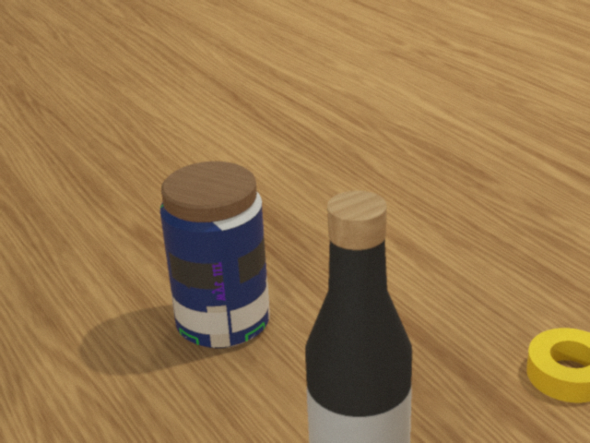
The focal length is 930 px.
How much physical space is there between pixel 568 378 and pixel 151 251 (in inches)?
15.62

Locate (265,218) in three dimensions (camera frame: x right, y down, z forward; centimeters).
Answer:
(-2.9, -0.3, 90.9)

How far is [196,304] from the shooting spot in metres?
0.714

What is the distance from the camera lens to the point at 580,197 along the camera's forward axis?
91.7cm

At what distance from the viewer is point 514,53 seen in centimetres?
124.7

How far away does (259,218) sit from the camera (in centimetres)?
70.2

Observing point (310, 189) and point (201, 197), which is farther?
point (310, 189)

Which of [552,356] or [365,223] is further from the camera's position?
[552,356]

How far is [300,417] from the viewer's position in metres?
0.669

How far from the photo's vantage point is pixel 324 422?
51.6cm

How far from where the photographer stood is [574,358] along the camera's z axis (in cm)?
70.7

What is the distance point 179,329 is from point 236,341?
50 mm

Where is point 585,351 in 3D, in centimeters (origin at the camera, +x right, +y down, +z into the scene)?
(21.9, 9.7, 69.7)

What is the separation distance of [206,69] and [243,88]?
87mm

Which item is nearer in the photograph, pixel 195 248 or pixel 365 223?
pixel 365 223

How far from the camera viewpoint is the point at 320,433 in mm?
524

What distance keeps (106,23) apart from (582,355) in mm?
971
